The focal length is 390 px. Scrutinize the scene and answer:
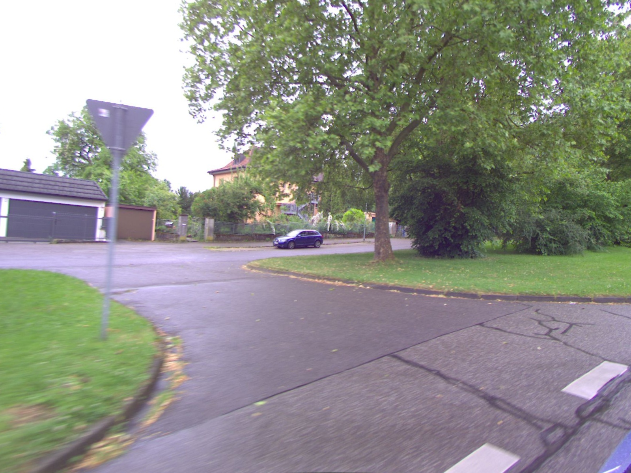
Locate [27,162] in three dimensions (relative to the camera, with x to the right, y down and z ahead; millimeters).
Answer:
(-42915, -10622, 60453)

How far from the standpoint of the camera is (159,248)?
2533cm

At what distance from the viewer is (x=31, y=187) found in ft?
89.2

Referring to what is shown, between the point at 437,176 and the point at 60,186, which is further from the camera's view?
the point at 60,186

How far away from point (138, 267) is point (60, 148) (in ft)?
141

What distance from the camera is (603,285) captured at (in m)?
9.49

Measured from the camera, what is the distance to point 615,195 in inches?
881

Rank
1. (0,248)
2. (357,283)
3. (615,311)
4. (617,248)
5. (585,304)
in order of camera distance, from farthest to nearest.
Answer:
(617,248)
(0,248)
(357,283)
(585,304)
(615,311)

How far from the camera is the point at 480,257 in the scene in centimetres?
1834

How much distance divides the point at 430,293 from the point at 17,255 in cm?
1896

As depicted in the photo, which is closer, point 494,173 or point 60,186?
point 494,173

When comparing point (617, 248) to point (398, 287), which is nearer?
point (398, 287)

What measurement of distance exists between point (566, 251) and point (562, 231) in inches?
47.3

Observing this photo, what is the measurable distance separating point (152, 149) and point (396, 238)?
3717cm

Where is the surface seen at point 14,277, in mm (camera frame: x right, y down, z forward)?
(-8251, 1076, 11183)

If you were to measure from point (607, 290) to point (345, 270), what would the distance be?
7.44m

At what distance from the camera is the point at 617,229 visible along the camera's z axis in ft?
79.7

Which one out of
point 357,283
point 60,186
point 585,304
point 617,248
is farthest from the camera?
point 60,186

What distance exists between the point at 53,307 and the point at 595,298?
10.9 m

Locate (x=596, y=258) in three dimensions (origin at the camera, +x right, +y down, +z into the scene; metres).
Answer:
(12.93, 0.99, 17.41)

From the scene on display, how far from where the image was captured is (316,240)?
102ft

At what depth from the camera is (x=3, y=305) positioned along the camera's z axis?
7.14 m

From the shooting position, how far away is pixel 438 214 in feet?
68.2
